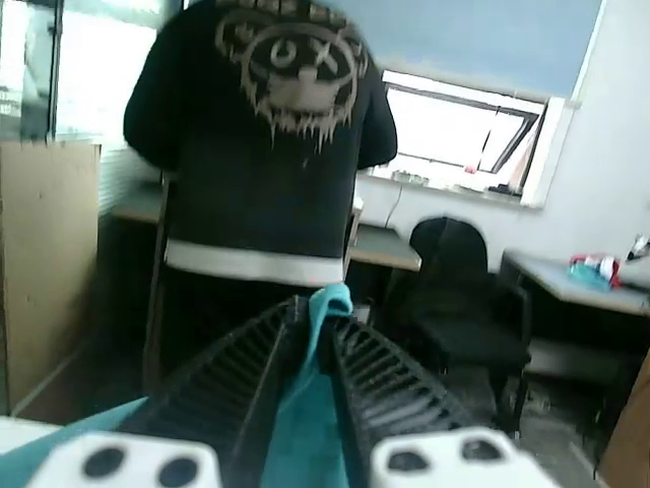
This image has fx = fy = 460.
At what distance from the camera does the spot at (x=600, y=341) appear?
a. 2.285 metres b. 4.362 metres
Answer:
a
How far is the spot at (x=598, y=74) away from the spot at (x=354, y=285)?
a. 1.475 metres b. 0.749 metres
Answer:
a
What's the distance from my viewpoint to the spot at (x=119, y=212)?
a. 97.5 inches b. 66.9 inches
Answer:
b
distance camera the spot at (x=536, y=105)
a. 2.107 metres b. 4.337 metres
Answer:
a
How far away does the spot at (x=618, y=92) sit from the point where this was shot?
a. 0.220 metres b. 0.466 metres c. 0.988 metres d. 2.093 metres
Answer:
d
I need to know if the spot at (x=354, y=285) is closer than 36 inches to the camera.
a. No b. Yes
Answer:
a
